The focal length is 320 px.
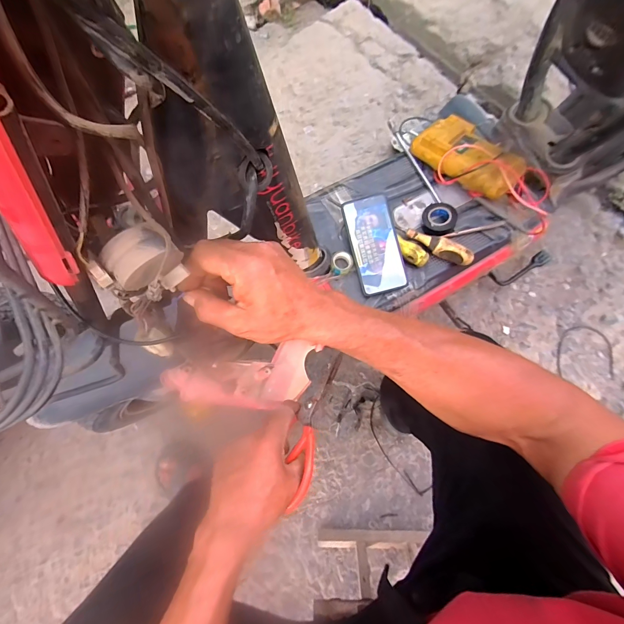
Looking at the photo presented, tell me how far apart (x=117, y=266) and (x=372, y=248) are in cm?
40.3

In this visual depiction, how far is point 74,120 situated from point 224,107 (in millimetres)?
93

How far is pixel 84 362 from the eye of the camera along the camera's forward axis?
0.848 feet

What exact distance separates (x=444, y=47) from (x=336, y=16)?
435 millimetres

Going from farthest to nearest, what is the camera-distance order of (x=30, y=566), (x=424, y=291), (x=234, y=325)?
(x=30, y=566)
(x=424, y=291)
(x=234, y=325)

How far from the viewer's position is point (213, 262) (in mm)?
256

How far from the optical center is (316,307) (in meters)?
0.292

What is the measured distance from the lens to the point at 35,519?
2.517 ft

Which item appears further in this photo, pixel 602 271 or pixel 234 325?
pixel 602 271

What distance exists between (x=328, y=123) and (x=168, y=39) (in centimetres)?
109.1

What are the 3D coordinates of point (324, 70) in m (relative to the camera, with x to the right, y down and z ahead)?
(0.046, -0.876, 1.173)

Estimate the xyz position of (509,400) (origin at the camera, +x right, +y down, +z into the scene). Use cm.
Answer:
(17.8, 7.9, 29.1)

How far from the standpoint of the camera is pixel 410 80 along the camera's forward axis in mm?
1185

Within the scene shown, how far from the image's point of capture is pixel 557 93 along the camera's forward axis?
3.693ft

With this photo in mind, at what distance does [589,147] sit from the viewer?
526 mm

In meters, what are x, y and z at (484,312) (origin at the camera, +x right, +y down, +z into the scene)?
(0.486, 0.001, 0.911)

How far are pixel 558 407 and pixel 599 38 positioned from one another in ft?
1.471

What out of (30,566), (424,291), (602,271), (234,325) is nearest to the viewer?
(234,325)

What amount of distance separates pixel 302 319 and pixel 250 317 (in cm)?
4.5

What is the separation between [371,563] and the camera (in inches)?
28.86

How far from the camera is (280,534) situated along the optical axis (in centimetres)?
75.9

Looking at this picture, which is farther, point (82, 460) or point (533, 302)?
point (533, 302)

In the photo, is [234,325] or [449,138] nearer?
[234,325]
